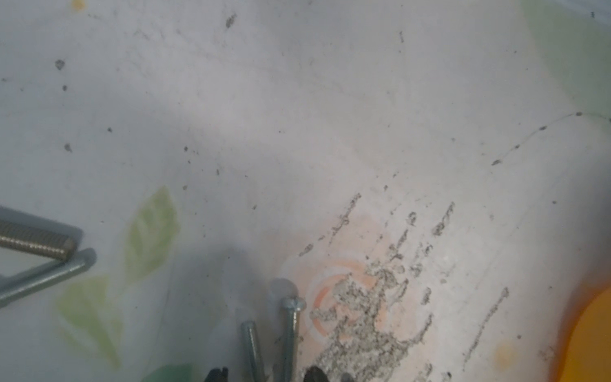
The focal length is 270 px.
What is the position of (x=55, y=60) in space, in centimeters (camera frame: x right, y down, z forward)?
(-8.3, -4.1, 8.4)

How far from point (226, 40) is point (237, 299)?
0.090 meters

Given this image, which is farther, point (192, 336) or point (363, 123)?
point (363, 123)

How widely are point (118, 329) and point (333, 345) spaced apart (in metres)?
0.081

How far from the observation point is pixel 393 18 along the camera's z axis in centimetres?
12.7

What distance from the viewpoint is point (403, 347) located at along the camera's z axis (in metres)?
0.118

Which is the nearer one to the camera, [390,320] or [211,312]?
[211,312]

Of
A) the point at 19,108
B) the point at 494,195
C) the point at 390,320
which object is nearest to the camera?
the point at 19,108

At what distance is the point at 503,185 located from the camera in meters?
0.139

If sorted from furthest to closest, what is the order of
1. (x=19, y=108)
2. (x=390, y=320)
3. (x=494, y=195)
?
(x=494, y=195) → (x=390, y=320) → (x=19, y=108)

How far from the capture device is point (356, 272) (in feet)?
0.372

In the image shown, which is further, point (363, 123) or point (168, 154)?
point (363, 123)

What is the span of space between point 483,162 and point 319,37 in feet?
0.288

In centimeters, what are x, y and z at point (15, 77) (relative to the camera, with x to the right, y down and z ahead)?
(-9.5, -3.5, 7.9)

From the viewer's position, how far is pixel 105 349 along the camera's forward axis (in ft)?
0.267

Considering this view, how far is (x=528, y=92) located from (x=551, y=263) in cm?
7.5

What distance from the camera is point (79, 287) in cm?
8.0

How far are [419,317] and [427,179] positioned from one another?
0.180ft

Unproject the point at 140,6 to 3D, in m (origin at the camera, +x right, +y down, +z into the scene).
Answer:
(-0.058, -0.060, 0.094)

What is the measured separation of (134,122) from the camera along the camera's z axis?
0.090m

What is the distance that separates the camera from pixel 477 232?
0.133 metres

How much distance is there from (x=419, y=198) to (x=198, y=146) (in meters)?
0.093

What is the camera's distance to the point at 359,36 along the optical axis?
121 mm
